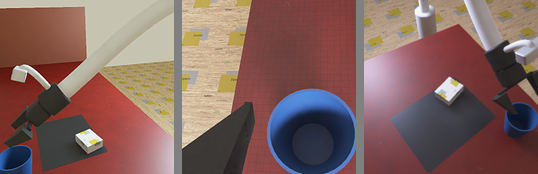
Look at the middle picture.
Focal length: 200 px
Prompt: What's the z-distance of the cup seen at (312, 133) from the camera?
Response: about 26.7 cm

